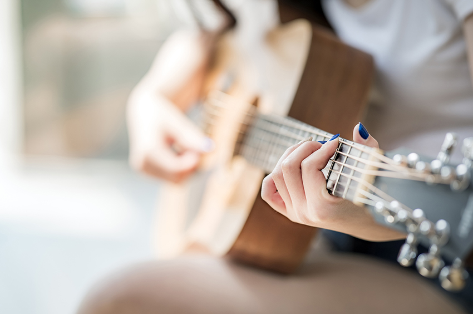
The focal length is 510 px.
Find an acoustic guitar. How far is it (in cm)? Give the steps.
Location: (239, 180)
Edge pixels: (172, 256), (341, 42)
Size in pixels = √((341 - 172)² + (256 - 42)²) = 273 px
True size ≈ 39.6 cm
Depth = focal length · true size / size in pixels = 510 · 39.6 / 273 = 74.0 cm
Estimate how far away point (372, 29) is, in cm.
75.4
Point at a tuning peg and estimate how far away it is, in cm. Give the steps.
Location: (453, 276)
Edge pixels: (447, 289), (461, 259)
Size in pixels = √((461 - 447)² + (289 - 259)²) = 33 px
True size ≈ 2.9 cm
Depth = focal length · true size / size in pixels = 510 · 2.9 / 33 = 44.8 cm
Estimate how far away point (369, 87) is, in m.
0.677
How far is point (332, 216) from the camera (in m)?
0.408
